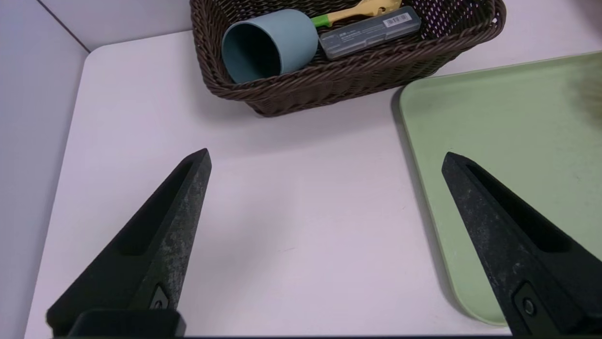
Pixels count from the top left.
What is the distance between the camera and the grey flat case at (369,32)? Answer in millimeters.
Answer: 387 millimeters
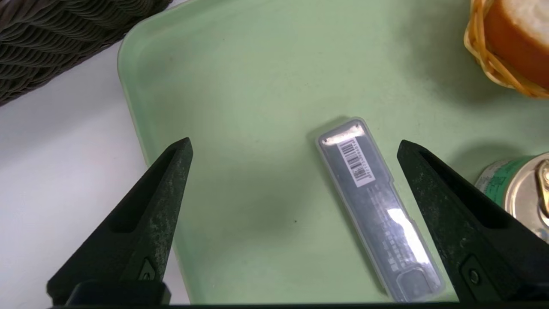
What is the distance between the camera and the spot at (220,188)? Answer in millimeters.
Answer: 208 millimeters
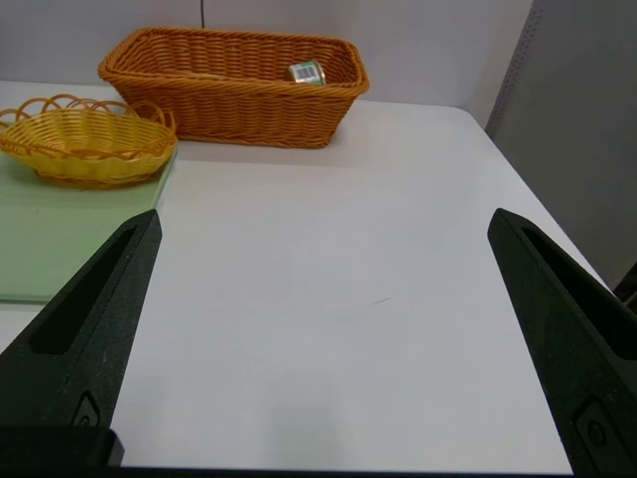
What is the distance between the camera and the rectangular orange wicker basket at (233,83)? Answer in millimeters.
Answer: 434 millimeters
